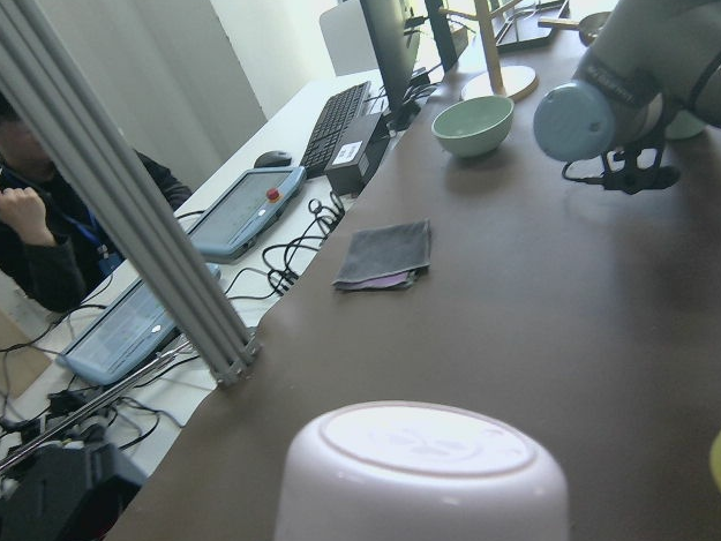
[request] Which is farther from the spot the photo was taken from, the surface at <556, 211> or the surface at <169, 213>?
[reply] The surface at <556, 211>.
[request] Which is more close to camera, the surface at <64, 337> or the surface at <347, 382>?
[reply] The surface at <347, 382>.
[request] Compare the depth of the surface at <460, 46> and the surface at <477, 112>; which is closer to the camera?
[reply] The surface at <477, 112>.
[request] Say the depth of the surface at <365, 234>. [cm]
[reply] 86.4 centimeters.
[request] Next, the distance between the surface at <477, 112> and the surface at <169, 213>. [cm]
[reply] 61.0 centimeters.
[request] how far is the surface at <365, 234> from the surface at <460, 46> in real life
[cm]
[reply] 71.7 centimeters.
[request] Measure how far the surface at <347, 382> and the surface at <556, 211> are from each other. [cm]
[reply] 37.8 centimeters.
